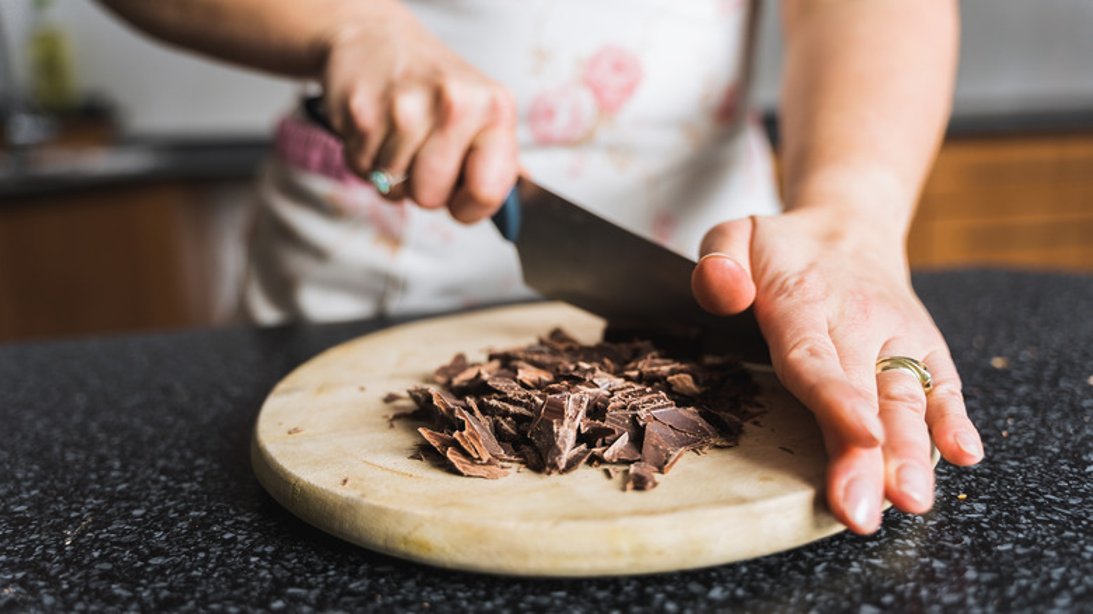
What distance is the chopped chocolate @ (582, 408) from the camera at?
[A] 0.93 m
[B] 0.55 m
Answer: [B]
depth of the black knife handle
[A] 1.14 m
[B] 0.71 m
[C] 2.88 m
[D] 1.81 m
Answer: [B]
Distance from the chopped chocolate @ (582, 408) to the chocolate chunk @ (558, 428)? Roughly is fine.
Answer: 0.02 m
i need the depth for the kitchen knife
[A] 1.14 m
[B] 1.88 m
[C] 3.11 m
[D] 0.69 m
Answer: [D]
For this image, determine the depth of the chocolate chunk @ (558, 428).
[A] 0.53 m
[B] 0.25 m
Answer: [A]
How much farther from the camera is point (580, 27) than point (356, 21)?
[A] 0.37 m
[B] 0.17 m
Answer: [B]
What's the depth to point (307, 202)?
[A] 0.47 m
[B] 0.92 m
Answer: [B]
Camera-to-point (359, 212) range?
[A] 0.59 m
[B] 0.39 m
[C] 0.90 m
[D] 1.37 m
Answer: [C]
